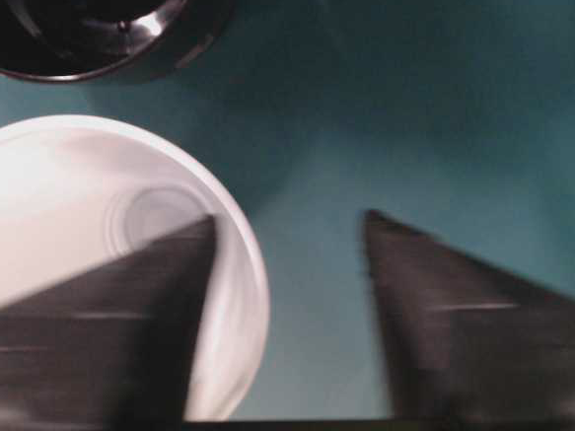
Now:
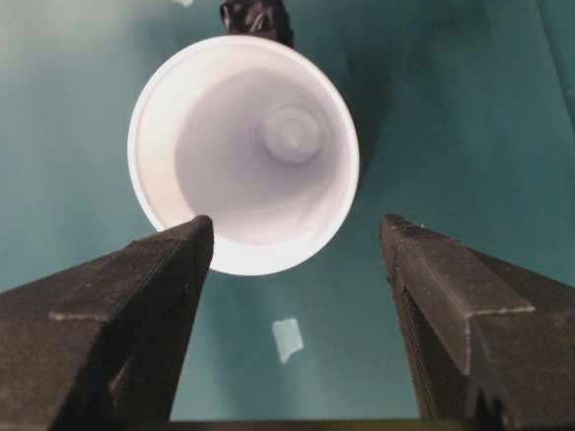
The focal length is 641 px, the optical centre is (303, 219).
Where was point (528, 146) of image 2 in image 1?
out of view
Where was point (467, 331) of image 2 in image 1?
on the gripper
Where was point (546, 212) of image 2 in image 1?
[523, 38]
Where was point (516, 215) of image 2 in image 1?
[479, 42]
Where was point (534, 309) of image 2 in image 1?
on the gripper
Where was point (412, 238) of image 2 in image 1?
on the gripper
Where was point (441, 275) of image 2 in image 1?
on the gripper
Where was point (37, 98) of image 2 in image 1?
out of view
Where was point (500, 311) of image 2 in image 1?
on the gripper
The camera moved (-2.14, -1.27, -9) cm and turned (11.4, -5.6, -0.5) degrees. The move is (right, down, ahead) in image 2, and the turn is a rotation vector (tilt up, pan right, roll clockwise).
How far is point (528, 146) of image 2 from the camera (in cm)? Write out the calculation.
Same point in image 1: out of view, so can't triangulate
Depth by eye ≈ 28.9 cm
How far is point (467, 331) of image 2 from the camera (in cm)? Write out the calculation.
Same point in image 1: it moves with the camera, so can't triangulate
Depth by eye ≈ 8.8 cm
